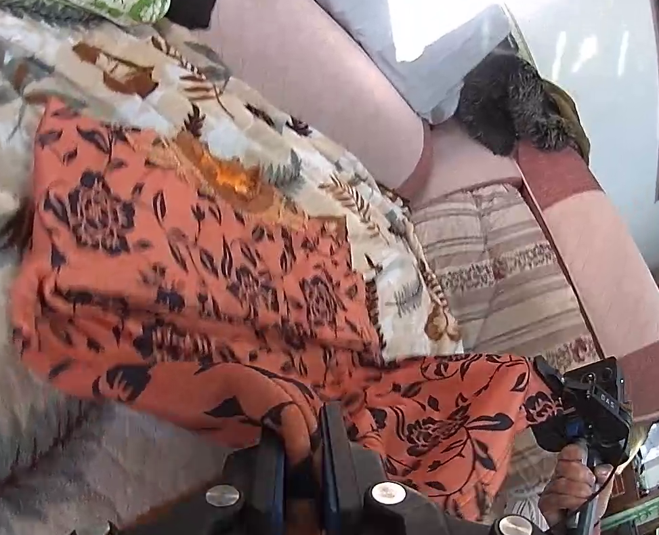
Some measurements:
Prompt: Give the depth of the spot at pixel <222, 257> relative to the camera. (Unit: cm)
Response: About 39.4 cm

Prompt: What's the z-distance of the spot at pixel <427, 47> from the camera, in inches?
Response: About 33.5 in

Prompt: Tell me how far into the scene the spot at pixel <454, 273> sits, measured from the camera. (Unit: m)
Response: About 0.968 m

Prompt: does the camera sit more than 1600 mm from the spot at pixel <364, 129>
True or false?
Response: False

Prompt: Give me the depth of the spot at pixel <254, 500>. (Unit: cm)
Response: About 7.5 cm

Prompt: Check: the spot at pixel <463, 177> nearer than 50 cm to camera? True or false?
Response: False

